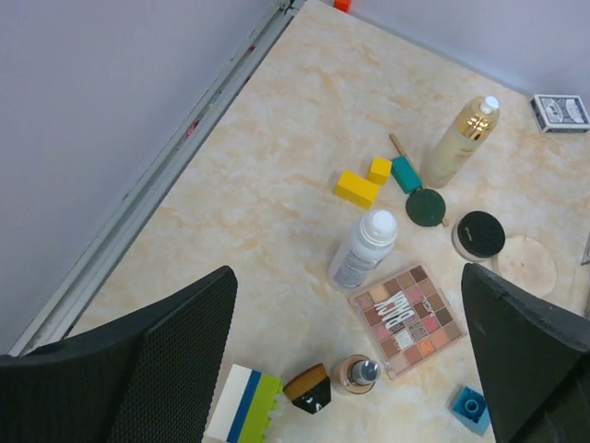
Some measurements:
The lateral move that lines the hand up with the blue cube @ (470, 408) is 13 cm to the right.
To bring the tool in line with the beige disc @ (525, 265), nudge it right.
Relative to the gripper, the white bottle @ (367, 245) is on the right.
In the pointing direction, the distance still to close between the jaws and the white bottle @ (367, 245) is 13 cm.
The axial distance from the jaws to the beige disc @ (525, 265) is 21 cm.
